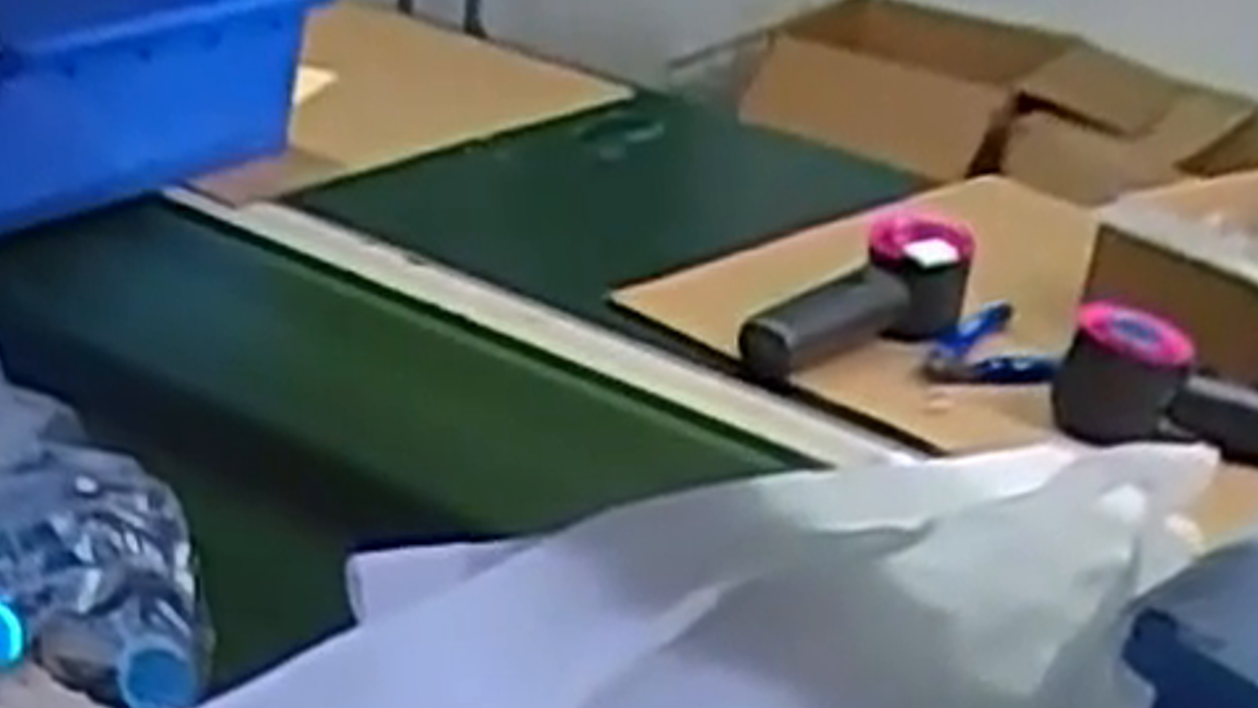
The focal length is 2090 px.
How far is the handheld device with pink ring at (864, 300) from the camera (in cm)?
113.9
